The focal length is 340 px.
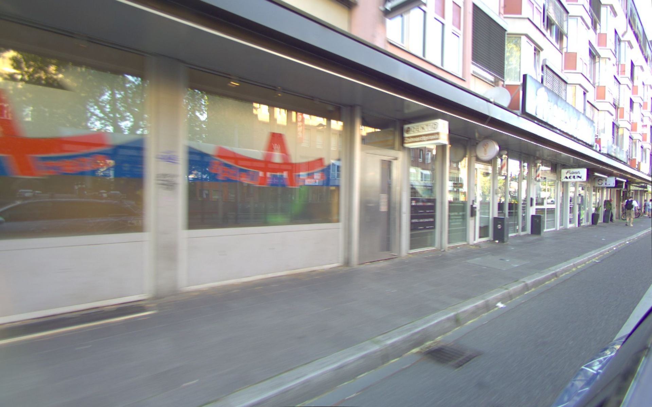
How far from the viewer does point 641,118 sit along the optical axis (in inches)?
1121

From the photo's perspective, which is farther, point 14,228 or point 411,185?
point 411,185

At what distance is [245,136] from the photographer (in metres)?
5.07

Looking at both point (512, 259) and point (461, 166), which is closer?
point (512, 259)

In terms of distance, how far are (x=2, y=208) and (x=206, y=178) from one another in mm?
2090

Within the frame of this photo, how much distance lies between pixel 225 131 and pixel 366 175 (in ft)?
9.81

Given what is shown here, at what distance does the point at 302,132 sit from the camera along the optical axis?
579 cm

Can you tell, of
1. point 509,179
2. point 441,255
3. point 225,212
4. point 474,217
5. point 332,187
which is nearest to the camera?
point 225,212

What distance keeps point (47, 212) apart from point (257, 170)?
261 centimetres

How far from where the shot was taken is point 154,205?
13.8ft

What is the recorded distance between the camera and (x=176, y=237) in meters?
4.35

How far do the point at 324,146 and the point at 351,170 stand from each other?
68cm

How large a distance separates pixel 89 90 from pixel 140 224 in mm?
1578

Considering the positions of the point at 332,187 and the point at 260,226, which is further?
the point at 332,187

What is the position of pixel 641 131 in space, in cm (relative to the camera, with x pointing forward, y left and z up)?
(2837, -2695, 549)

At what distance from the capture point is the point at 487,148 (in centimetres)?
934

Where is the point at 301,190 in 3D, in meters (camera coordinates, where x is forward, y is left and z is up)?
(6.53, 0.40, 0.17)

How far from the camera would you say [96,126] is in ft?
12.7

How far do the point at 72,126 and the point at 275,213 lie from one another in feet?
9.35

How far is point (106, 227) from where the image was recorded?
13.0 feet

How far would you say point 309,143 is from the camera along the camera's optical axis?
5.88 m

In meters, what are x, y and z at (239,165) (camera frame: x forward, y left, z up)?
(5.02, 1.22, 0.49)

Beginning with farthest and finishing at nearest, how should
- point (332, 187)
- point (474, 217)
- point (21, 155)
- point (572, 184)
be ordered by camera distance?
point (572, 184)
point (474, 217)
point (332, 187)
point (21, 155)
